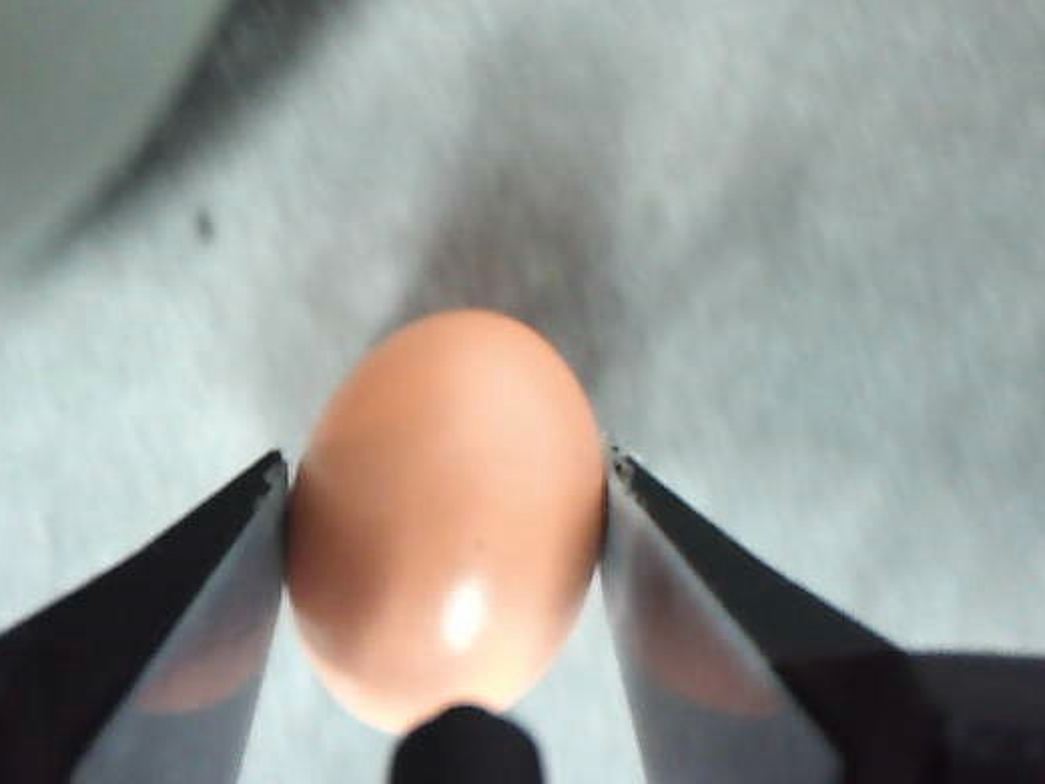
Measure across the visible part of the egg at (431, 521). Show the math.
Physical span ≈ 4.1 cm
Edge pixels: (287, 521), (602, 521)
Apparent span = 602 - 287 = 315 px
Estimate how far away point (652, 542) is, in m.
0.104
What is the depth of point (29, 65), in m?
0.134
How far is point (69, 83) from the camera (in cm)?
13.1
